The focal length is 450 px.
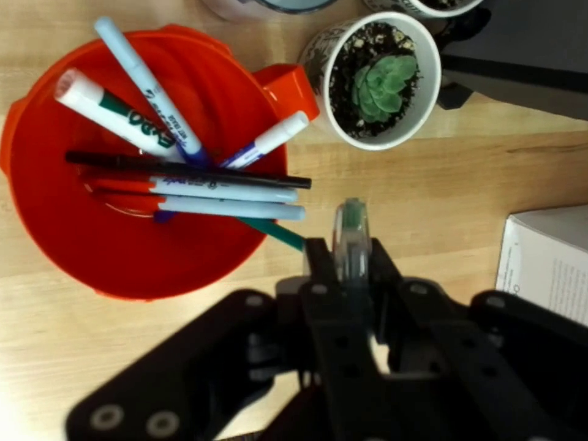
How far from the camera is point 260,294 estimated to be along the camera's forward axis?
0.391 feet

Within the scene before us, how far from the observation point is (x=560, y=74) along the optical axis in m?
0.23

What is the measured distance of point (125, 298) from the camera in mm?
236

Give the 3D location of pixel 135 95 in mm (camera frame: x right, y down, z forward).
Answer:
(-100, -78, 276)

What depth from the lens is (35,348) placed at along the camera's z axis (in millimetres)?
312

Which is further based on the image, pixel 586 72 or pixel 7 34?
pixel 7 34

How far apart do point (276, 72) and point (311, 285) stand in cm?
15.7

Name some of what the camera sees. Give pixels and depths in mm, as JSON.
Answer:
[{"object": "black pen", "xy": [190, 173], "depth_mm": 254}, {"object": "white box", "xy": [582, 264], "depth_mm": 371}]

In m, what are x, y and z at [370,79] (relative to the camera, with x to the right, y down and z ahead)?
(0.047, -0.088, 0.285)

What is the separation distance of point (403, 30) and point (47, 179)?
0.23 meters

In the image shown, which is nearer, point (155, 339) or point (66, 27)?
point (66, 27)

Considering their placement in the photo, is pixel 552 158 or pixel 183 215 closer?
pixel 183 215

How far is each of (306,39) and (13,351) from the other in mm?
302

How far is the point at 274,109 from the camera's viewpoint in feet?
0.79

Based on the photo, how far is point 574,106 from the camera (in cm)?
24.6

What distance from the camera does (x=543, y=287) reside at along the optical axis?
1.352 feet

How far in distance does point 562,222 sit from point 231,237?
0.32 metres

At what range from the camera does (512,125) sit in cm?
41.0
